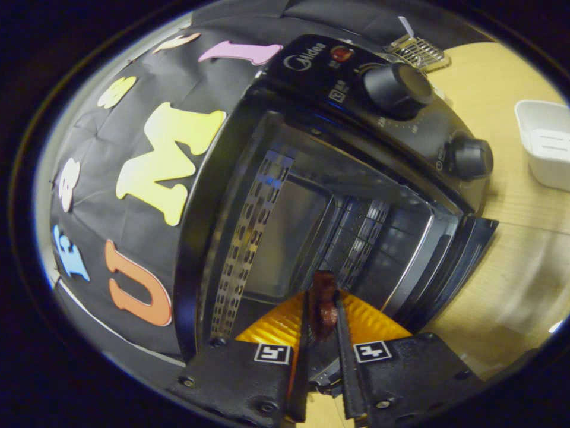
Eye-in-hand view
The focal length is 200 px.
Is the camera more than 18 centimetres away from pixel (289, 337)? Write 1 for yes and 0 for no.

0

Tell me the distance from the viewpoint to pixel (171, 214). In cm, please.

43.9 centimetres

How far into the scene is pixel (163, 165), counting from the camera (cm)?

42.9 centimetres

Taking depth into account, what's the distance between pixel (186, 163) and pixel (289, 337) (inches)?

19.5 inches

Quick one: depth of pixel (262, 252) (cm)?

44.8 centimetres

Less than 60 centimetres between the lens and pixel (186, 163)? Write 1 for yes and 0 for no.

1

